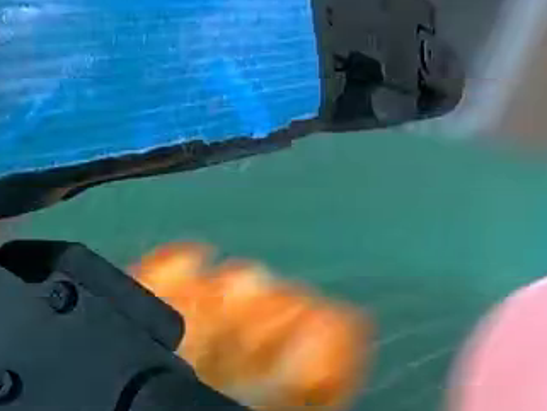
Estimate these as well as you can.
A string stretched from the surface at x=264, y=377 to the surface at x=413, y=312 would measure 12.5 centimetres.
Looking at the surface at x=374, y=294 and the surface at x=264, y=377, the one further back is the surface at x=374, y=294.
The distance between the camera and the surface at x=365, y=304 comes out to 35.5 centimetres.
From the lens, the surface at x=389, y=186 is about 42.8 centimetres away.
